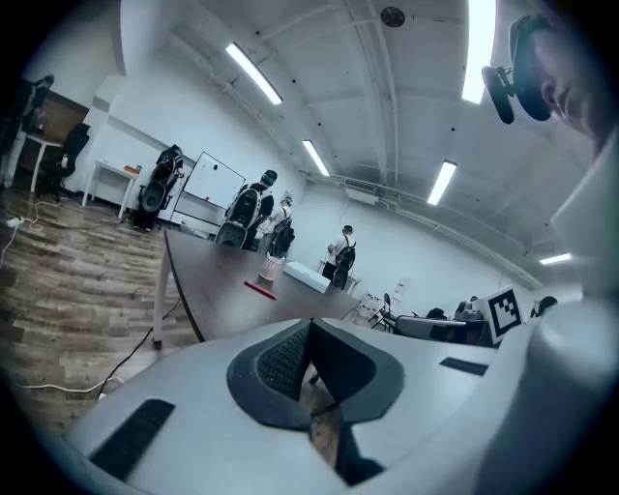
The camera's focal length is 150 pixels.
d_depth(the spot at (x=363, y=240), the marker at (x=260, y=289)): 366 cm
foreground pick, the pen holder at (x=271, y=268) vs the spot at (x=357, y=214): The pen holder at (x=271, y=268)
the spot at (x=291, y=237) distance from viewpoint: 510 cm
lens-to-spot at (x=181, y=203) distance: 237 cm
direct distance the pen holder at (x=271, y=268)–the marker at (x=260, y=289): 18 cm
